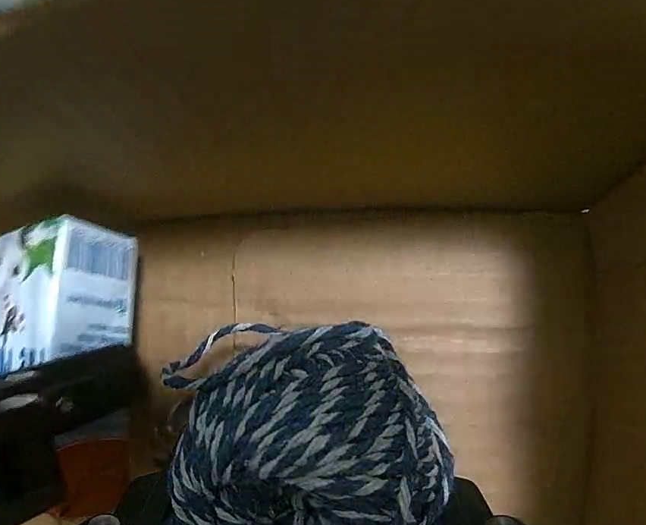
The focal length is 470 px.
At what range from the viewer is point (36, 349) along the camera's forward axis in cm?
10.5

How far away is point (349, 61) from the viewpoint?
72mm

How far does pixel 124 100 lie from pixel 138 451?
0.117 metres

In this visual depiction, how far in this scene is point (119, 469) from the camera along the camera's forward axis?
11.6 cm

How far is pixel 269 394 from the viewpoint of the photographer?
7.8 centimetres

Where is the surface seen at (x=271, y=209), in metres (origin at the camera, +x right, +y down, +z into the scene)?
(-0.016, -0.017, 0.144)

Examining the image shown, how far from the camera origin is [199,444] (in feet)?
0.247

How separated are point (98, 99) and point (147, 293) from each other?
0.289 feet

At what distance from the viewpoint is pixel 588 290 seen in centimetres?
13.3

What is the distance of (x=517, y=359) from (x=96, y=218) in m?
0.144

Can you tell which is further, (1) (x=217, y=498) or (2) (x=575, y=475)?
(2) (x=575, y=475)

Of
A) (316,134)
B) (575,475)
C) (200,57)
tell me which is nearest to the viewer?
(200,57)

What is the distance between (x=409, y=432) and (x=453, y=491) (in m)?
0.018

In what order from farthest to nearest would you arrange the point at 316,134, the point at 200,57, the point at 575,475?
the point at 575,475, the point at 316,134, the point at 200,57

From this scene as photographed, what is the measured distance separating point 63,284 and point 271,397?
6.8cm

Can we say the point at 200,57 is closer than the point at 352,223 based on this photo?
Yes

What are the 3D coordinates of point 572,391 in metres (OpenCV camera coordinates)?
(0.080, 0.039, 0.130)

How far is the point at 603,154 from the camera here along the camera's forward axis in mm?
96

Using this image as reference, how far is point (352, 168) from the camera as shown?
4.52 inches

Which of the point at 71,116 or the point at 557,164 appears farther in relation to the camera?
the point at 557,164

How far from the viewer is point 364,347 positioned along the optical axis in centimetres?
8.6

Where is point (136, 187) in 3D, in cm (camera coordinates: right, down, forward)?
(-5.1, -2.2, 12.2)
